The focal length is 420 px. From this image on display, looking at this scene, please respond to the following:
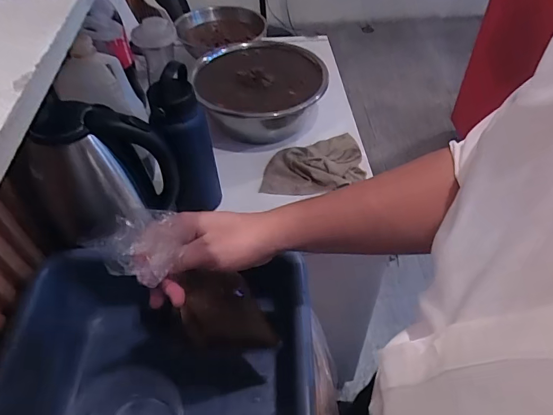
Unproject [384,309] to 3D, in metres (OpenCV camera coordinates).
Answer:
(0.356, 0.335, 1.346)

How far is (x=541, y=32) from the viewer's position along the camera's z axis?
4.749ft

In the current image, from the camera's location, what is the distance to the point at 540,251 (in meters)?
0.193

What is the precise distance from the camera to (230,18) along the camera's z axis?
3.705 feet

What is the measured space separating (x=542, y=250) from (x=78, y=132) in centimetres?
55.5

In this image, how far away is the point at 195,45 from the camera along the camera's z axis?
1.027 m

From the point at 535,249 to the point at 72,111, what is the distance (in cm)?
58.2

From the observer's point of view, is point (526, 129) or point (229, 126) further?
point (229, 126)

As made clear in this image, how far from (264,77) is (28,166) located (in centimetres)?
46.9

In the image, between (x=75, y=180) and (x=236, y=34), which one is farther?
(x=236, y=34)

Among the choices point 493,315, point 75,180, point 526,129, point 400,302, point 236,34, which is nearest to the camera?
point 493,315

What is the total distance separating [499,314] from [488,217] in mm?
67

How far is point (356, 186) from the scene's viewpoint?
437mm

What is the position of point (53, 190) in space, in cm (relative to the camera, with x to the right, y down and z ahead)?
(-30.8, -2.4, 61.1)

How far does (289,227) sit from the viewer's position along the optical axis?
427 millimetres

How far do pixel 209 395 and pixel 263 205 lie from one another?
0.339 metres

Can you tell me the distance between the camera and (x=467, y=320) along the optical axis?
0.725 feet

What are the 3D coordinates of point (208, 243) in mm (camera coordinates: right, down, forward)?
(-66, 35, 419)

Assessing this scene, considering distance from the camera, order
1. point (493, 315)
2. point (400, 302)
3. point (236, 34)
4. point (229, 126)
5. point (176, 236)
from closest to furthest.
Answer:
point (493, 315) → point (176, 236) → point (229, 126) → point (236, 34) → point (400, 302)

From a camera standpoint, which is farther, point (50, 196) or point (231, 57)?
point (231, 57)

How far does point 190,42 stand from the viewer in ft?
3.336

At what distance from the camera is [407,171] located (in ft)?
1.427

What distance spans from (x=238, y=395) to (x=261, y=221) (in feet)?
1.040
